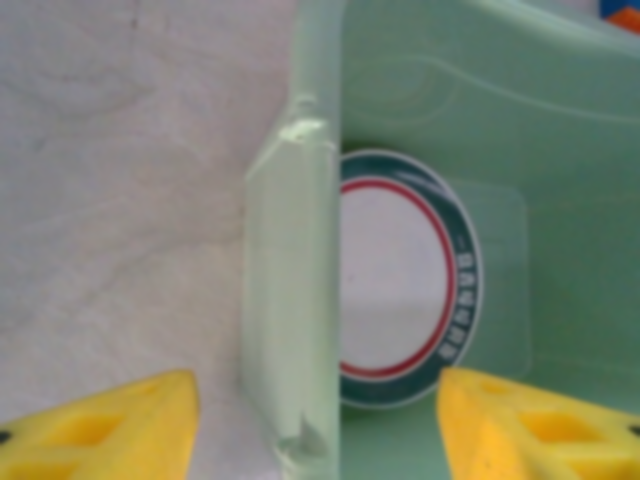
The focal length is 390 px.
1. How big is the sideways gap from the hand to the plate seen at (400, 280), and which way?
0.067 metres to the right.
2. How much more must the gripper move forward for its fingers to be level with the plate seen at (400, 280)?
0.194 metres.
